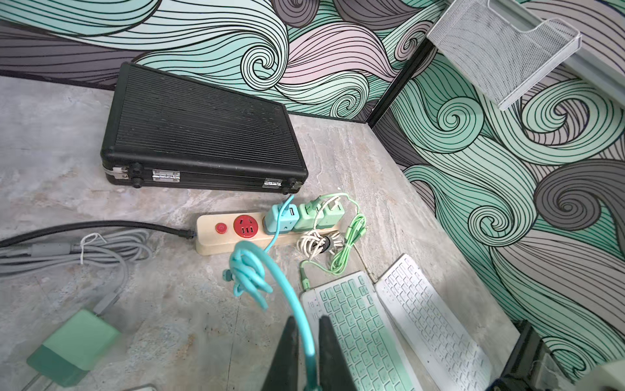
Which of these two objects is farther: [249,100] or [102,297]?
[249,100]

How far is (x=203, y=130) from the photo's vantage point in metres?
0.351

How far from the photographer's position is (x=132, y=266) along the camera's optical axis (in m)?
0.268

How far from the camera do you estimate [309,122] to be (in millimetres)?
636

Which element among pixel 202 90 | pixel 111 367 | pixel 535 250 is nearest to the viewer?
pixel 111 367

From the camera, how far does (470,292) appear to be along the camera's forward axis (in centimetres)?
53.4

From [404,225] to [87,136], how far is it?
646 millimetres

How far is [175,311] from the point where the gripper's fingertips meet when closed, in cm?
24.1

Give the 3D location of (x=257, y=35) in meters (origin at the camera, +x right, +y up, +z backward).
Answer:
(-0.110, 0.333, -0.474)

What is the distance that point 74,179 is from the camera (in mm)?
290

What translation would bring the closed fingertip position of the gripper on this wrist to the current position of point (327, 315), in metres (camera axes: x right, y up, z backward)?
(0.030, -0.116, -0.241)

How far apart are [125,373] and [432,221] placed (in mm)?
696

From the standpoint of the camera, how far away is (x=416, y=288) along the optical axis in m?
0.455

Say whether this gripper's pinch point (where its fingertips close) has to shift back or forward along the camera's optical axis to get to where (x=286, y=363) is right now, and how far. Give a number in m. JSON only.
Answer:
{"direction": "back", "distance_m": 0.027}

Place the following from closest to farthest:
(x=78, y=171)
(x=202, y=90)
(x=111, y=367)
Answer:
1. (x=111, y=367)
2. (x=78, y=171)
3. (x=202, y=90)

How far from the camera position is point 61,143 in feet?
1.008

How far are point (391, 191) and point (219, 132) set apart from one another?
18.81 inches

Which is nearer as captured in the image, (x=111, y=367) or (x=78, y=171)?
(x=111, y=367)

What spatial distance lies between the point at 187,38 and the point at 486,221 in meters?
0.847

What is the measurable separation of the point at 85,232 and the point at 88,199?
4.4 centimetres

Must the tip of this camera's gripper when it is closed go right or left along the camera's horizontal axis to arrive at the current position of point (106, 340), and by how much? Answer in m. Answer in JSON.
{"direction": "left", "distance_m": 0.192}

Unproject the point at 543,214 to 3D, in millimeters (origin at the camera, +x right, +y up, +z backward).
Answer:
(582, -35, -539)

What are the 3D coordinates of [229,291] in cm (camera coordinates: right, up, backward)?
(-10.8, -11.7, -29.9)

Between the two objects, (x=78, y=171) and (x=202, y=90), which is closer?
(x=78, y=171)

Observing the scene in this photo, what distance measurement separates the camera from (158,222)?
0.307 meters

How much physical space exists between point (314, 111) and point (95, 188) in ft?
1.891

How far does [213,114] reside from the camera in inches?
15.10
